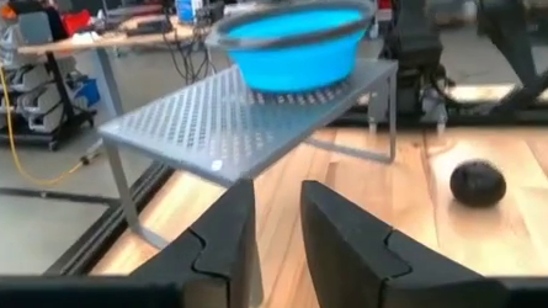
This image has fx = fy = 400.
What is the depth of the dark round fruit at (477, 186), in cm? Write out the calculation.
Real size ≈ 5.5 cm
Endpoints: (477, 160), (477, 206)
Apparent size = 206 − 160 = 46 px
Depth = focal length × real size ÷ apparent size = 400 × 5.5 ÷ 46 = 47.8 cm
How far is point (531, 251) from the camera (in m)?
0.406
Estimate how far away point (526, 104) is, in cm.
61.2
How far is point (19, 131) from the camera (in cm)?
299.1
